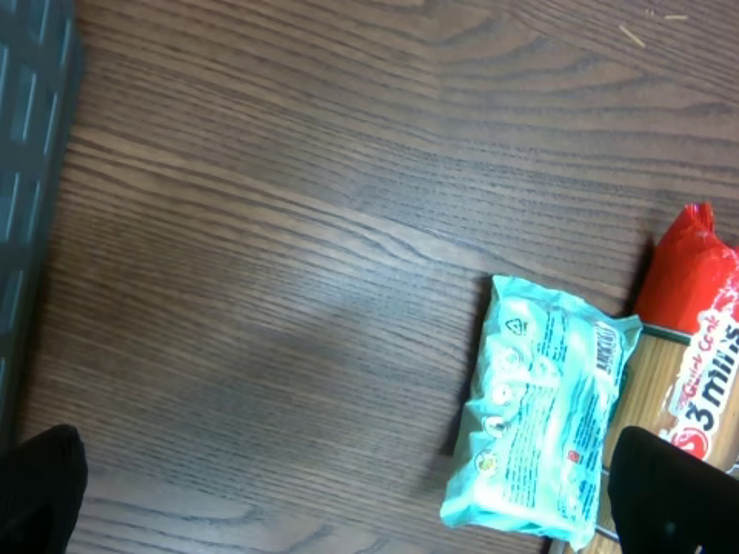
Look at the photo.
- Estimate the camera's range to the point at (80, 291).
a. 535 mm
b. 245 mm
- b
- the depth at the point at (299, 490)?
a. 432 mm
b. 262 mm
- b
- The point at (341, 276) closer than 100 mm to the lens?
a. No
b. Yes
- a
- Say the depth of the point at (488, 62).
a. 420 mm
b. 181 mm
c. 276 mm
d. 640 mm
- c
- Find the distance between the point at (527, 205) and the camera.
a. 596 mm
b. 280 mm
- b
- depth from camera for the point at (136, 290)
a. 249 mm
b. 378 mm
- a
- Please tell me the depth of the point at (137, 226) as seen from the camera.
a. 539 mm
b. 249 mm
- b
